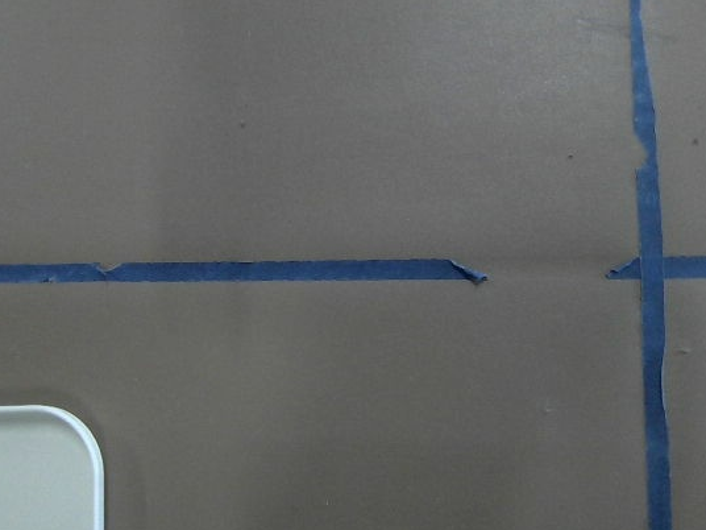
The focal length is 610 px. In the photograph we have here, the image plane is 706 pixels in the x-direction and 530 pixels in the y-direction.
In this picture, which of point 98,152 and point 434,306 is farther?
point 98,152

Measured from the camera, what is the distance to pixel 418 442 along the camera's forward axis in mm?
285

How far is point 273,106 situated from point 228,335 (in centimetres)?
11.9

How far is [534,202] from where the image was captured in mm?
287

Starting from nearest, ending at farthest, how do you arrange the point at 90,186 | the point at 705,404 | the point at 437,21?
the point at 705,404, the point at 437,21, the point at 90,186

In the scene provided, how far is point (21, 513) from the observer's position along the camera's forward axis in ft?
1.01

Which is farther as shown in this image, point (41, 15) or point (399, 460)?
point (41, 15)

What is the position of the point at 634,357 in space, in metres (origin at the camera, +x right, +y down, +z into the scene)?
(0.126, 0.042, 0.274)

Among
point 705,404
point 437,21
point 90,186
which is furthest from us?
point 90,186

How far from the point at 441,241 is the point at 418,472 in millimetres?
108

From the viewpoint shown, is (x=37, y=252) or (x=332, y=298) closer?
(x=332, y=298)

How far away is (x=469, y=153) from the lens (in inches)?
11.55

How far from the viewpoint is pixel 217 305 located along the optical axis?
306mm

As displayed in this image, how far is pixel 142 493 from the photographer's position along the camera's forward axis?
302mm

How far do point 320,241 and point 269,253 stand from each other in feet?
0.09

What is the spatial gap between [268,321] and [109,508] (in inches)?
4.84

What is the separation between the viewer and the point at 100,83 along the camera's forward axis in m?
0.33

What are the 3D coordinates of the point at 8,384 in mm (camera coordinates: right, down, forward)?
(-181, 63, 319)

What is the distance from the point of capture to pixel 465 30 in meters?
0.30

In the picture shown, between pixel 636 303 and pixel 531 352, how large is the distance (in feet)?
0.17

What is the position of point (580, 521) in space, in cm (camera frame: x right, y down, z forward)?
(10.1, 11.4, 27.1)

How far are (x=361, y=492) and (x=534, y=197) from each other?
0.527ft

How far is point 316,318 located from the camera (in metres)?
0.30
